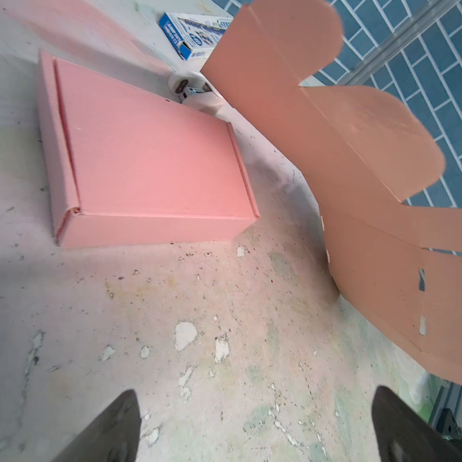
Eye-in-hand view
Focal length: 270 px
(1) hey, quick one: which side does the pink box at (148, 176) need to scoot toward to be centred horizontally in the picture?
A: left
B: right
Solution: B
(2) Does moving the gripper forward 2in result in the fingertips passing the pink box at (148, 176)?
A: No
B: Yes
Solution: A
